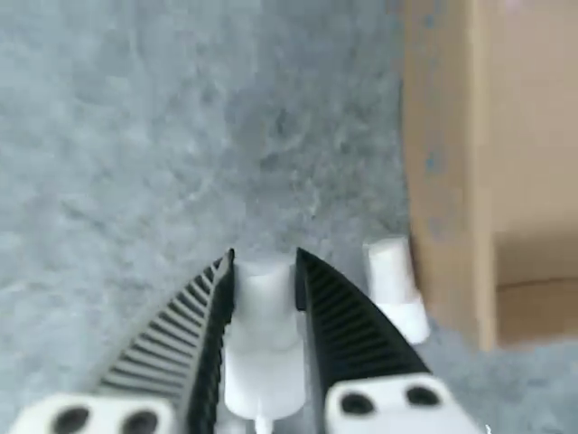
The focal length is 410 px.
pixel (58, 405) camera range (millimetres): 73
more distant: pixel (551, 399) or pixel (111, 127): pixel (551, 399)
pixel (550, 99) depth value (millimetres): 188
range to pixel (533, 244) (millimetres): 195
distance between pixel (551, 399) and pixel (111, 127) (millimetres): 241
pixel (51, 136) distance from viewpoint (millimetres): 167
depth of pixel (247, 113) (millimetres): 168
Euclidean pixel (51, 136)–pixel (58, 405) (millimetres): 128
